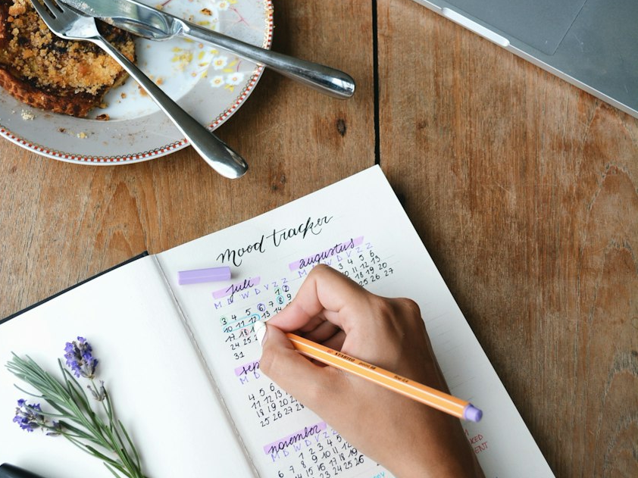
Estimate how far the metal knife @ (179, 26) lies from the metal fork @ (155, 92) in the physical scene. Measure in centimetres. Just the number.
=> 5.3
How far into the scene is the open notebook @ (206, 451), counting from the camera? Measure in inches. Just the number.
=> 22.1
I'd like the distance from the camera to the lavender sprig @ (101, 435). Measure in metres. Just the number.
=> 0.554
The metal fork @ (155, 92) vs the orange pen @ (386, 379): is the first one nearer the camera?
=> No
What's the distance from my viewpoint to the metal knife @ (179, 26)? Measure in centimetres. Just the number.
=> 63.6
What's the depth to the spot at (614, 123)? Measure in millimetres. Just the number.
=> 650
